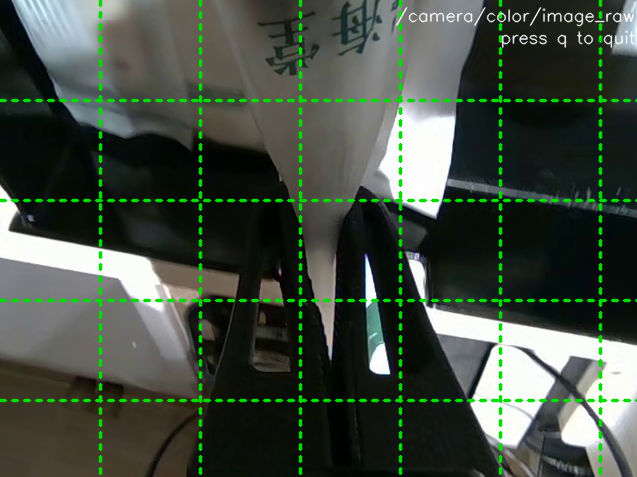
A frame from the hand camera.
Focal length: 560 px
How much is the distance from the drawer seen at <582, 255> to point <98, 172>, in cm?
15.1 cm

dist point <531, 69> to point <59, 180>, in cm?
14.0 cm

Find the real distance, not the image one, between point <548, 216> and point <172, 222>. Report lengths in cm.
11.5 cm

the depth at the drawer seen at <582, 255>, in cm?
17.5 cm

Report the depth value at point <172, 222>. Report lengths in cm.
17.2 cm

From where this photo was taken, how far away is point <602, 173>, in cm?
16.8 cm

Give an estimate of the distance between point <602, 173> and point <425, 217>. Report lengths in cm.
5.1 cm

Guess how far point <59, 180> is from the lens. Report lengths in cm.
17.2 cm

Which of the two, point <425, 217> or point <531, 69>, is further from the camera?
point <425, 217>

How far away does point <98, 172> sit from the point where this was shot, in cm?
17.6 cm

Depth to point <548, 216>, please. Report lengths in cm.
17.8 cm

